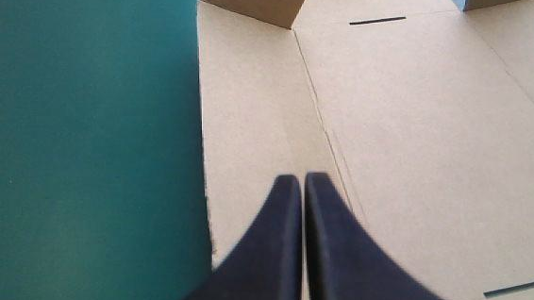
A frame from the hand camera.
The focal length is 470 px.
Operator: How far ahead of the fingertips is the box near (425, 126), measured along the gripper's pointing direction (mm)? Tell me briefly.
Robot: Something like 237 mm.
Operator: Align with the box near (425, 126): left or right? Answer in a sentence.
Robot: For the box near (425, 126), it's right.
